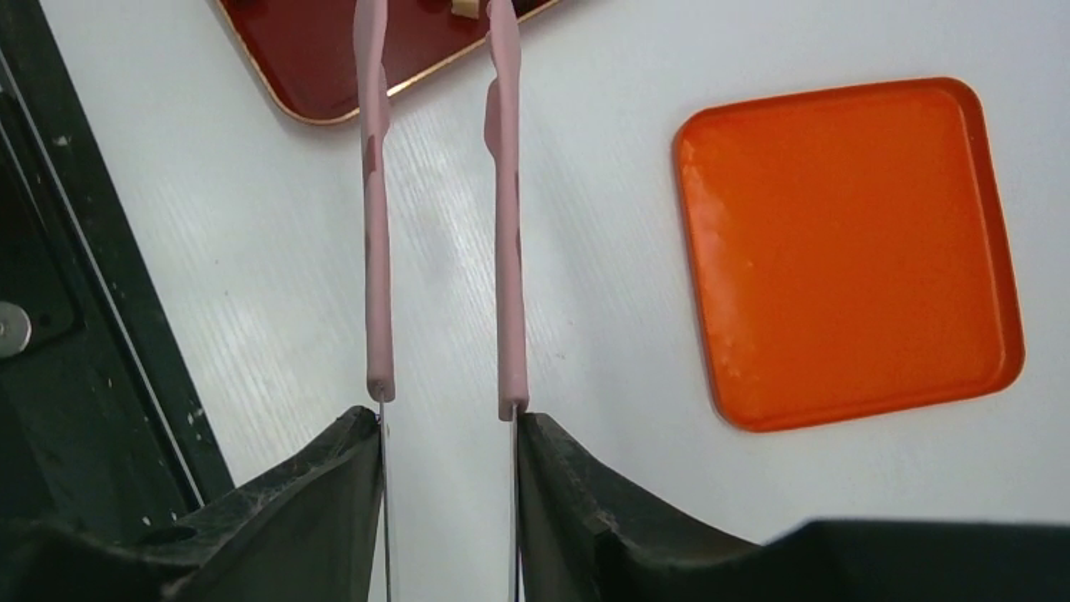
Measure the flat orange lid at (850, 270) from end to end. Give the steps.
Actual size ≈ 19.0 cm
Opposite edges: (819, 91), (876, 413)
Size in pixels = √((876 - 819)² + (413 - 91)²) = 327 px
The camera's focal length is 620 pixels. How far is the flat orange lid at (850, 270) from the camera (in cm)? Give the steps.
Depth = focal length · actual size / size in pixels = 620 · 19.0 / 327 = 36.0 cm
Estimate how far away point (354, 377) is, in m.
0.341
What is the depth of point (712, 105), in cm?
35.6
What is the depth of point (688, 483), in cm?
34.8
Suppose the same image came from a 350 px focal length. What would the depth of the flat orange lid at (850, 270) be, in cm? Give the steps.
Depth = focal length · actual size / size in pixels = 350 · 19.0 / 327 = 20.3 cm
